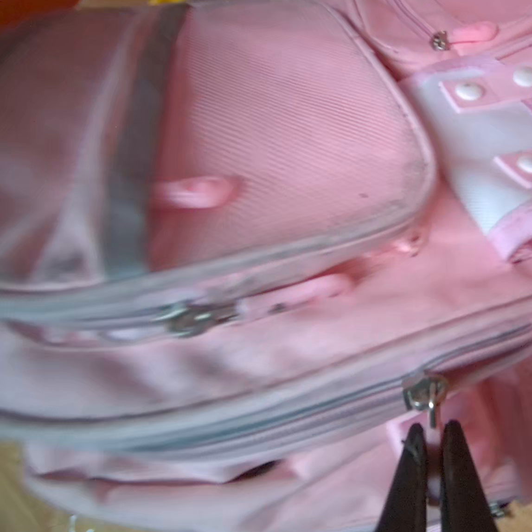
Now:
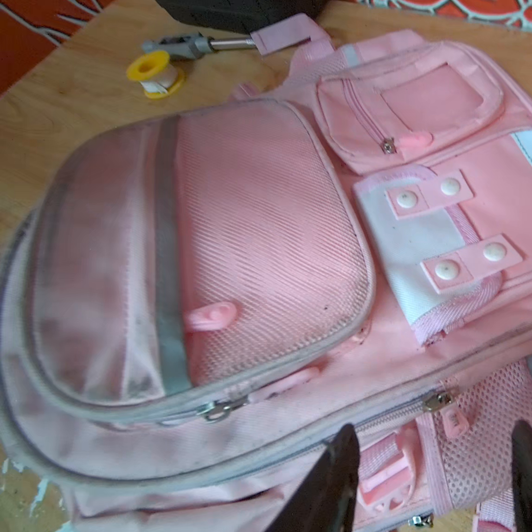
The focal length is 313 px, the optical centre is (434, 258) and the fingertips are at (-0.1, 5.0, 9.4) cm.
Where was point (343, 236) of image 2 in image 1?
[389, 115]
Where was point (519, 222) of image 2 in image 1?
out of view
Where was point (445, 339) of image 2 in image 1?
out of view
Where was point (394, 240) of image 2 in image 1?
[456, 134]
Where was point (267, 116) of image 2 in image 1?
[292, 10]
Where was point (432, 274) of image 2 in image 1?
[515, 168]
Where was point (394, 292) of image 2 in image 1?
[458, 195]
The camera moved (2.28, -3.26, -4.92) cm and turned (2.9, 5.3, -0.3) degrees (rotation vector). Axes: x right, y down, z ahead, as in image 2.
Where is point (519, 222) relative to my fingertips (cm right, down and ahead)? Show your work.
Same point in image 1: out of view, so can't triangulate
Estimated depth: about 21.1 cm
Right of the camera = (x - centre x) * depth / focal length = (519 - 434) * 21.1 / 313 = 5.7 cm
Down from the camera = (y - centre y) * depth / focal length = (222 - 258) * 21.1 / 313 = -2.4 cm
From the fingertips = (right, down, depth) - fingertips = (5.7, -2.4, 21.1) - (-0.1, 5.0, 9.4) = (5.8, -7.4, 11.7) cm
Between the fingers? no
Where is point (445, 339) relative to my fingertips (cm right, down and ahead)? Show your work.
Same point in image 1: out of view, so can't triangulate
Estimated depth: about 17.0 cm
Right of the camera: about 0.6 cm
Down from the camera: about 4.1 cm
From the fingertips = (right, down, depth) - fingertips = (0.6, 4.1, 17.0) - (-0.1, 5.0, 9.4) = (0.7, -0.9, 7.6) cm
Between the fingers? no
